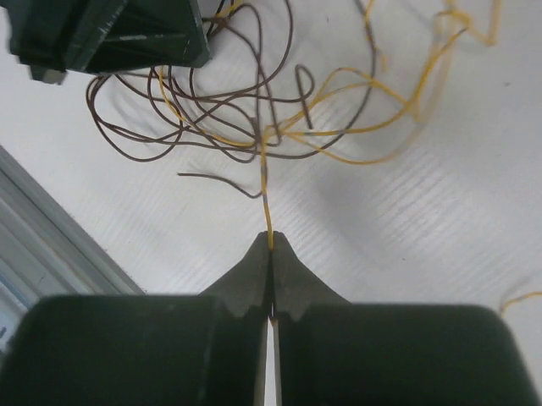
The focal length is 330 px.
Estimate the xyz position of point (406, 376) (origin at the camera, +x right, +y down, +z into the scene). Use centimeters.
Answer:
(1.2, 1.5, 3.0)

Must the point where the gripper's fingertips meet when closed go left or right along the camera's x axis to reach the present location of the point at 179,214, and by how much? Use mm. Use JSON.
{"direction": "left", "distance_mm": 64}

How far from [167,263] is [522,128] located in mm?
236

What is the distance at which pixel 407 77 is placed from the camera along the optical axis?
179 mm

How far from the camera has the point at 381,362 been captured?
0.030m

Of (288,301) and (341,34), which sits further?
(341,34)

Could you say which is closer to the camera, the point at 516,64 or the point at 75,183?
the point at 516,64

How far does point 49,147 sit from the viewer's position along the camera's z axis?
251 millimetres

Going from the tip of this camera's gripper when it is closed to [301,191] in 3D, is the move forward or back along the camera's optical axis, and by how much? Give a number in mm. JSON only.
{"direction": "forward", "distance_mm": 57}

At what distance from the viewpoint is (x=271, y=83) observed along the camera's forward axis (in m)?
0.198

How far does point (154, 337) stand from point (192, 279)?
0.218 metres

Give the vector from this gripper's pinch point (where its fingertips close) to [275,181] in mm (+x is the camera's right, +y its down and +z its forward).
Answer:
(4, -34, 60)

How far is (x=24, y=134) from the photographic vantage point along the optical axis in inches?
10.02

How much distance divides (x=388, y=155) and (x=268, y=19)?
106 millimetres

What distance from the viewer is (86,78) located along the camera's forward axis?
230mm

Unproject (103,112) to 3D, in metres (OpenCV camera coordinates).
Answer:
(-0.119, -0.067, 0.232)

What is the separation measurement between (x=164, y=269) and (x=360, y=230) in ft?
0.474

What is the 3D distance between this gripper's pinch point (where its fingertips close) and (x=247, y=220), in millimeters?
73

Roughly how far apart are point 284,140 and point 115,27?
10.4cm

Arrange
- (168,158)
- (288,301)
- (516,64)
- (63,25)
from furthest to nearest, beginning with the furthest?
1. (168,158)
2. (516,64)
3. (63,25)
4. (288,301)

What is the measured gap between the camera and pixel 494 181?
0.178 metres

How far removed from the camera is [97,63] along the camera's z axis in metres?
0.146

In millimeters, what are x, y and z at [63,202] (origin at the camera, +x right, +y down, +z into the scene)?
(-165, -4, 259)

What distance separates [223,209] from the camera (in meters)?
0.223

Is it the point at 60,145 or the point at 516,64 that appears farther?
the point at 60,145

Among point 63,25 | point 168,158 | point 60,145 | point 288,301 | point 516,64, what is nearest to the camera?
point 288,301

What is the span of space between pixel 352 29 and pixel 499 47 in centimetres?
7.4
